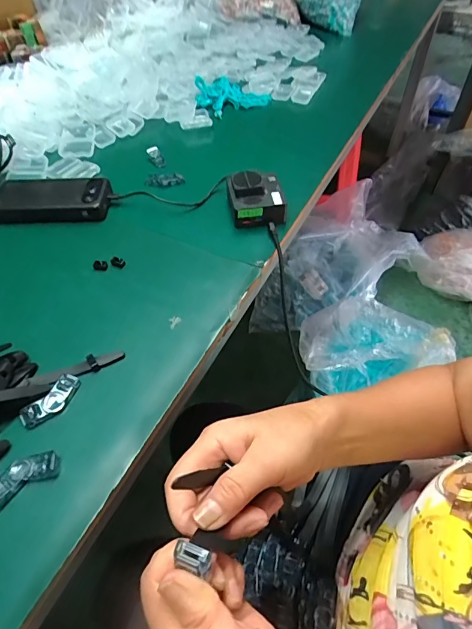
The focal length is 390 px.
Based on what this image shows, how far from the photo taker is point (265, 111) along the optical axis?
77.3 cm

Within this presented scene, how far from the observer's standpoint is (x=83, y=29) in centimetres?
99.1

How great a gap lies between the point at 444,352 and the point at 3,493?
77.0 centimetres

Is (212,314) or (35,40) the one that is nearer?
(212,314)

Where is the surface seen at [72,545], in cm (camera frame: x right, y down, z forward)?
(-12.9, 18.3, 30.8)

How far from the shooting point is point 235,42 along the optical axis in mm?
933

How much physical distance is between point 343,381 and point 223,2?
1.06 metres

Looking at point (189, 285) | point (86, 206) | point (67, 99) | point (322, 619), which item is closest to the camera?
point (322, 619)

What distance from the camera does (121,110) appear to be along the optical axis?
2.422 feet

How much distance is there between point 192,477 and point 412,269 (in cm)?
133.3

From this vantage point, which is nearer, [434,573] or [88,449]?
[434,573]

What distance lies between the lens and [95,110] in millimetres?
720

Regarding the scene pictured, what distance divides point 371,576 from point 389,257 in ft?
3.37

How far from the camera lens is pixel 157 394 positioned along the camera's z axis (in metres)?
0.38

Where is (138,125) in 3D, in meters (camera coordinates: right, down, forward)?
(-0.176, -0.341, 0.704)

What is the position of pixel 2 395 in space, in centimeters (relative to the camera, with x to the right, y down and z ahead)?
(-21.4, 7.5, 35.8)

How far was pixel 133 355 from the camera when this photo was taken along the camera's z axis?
418 mm

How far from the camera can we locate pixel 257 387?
1.06 m

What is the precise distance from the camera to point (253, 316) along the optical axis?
1324mm

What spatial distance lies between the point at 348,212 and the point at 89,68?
2.976ft

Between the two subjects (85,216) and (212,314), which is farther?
(85,216)

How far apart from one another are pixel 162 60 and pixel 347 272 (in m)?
0.76

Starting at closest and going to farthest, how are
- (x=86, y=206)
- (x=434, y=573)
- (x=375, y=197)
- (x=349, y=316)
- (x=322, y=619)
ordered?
(x=434, y=573) < (x=322, y=619) < (x=86, y=206) < (x=349, y=316) < (x=375, y=197)
